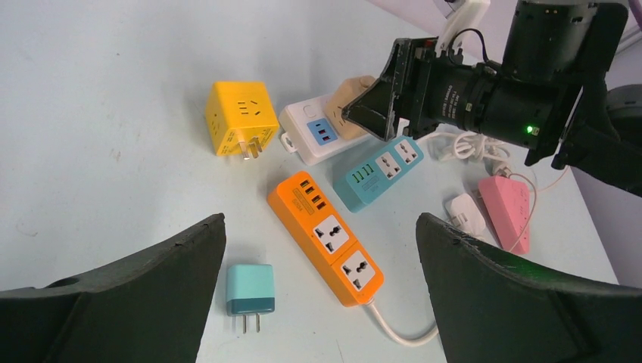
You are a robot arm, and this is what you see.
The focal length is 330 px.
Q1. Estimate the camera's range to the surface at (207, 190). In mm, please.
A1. 345

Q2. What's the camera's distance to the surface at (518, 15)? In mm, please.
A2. 242

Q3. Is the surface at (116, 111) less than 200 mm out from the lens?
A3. no

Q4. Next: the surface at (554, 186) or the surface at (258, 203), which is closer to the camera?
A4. surface at (258, 203)

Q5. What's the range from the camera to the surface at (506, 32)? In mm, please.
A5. 754

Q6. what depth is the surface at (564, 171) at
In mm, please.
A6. 783

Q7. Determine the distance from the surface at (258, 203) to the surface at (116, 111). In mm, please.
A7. 174

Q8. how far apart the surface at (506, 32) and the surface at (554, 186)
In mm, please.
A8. 371

